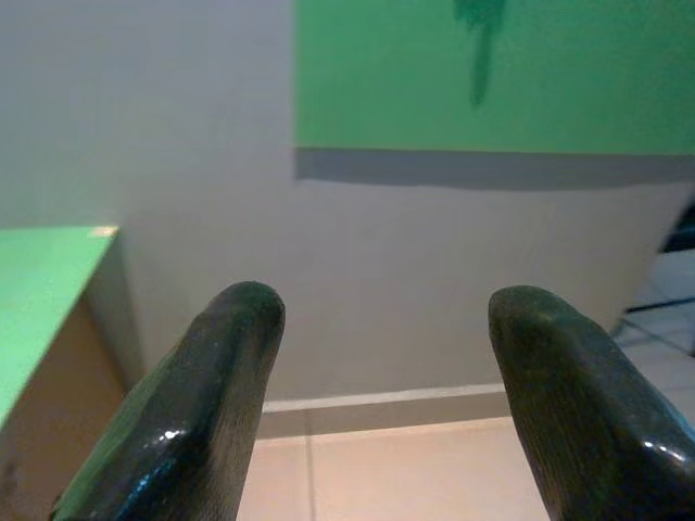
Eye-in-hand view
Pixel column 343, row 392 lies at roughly 898 mm from the camera.
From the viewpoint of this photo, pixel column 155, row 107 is 513 mm away.
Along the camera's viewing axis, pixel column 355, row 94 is 515 mm out.
